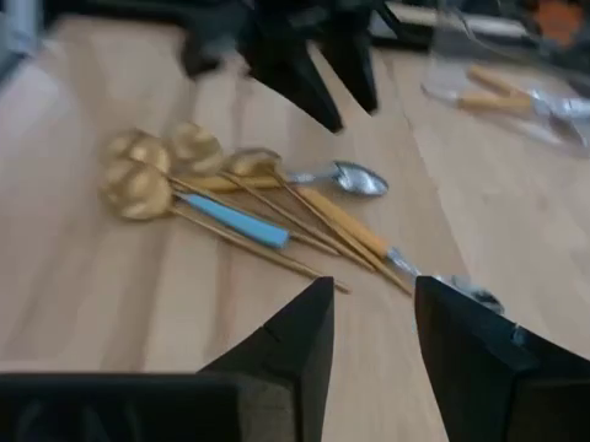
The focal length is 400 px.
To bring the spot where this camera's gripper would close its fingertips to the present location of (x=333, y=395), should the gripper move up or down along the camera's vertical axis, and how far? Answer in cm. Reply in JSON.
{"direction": "down", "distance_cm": 8.6}

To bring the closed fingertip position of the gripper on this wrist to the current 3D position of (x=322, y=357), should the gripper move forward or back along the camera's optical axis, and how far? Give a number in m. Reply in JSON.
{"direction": "back", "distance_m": 0.027}

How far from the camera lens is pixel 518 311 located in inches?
11.24

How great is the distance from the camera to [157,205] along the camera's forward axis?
12.53 inches

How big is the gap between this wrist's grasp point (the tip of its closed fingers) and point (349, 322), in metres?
0.172

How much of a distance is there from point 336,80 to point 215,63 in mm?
271

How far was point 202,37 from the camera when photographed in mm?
227

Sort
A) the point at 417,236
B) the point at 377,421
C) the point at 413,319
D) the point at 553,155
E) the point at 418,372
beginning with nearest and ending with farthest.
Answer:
the point at 377,421 → the point at 418,372 → the point at 413,319 → the point at 417,236 → the point at 553,155

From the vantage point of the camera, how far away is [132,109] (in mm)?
418

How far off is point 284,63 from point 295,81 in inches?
0.55

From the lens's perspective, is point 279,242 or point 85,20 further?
point 85,20

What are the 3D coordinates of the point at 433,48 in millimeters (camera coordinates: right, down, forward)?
(168, -209, 465)

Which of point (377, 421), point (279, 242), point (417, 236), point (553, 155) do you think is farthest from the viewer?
point (553, 155)

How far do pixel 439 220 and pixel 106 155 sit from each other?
28.0 cm

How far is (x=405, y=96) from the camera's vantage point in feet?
1.609

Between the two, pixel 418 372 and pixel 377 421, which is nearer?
pixel 377 421

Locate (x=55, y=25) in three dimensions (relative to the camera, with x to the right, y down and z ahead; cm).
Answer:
(-29.8, -24.6, 52.8)

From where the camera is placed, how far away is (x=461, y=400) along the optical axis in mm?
73

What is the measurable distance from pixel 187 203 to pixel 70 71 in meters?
0.249

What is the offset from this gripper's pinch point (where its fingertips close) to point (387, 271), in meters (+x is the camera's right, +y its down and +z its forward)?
(0.049, 0.020, 0.190)

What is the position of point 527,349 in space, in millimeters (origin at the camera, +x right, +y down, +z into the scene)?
(38, 21, 61)

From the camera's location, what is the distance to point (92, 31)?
1.727 feet

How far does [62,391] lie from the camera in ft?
0.120

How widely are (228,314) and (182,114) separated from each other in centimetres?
23.8

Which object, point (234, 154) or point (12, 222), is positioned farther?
point (234, 154)

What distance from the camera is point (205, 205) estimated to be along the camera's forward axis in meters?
0.323
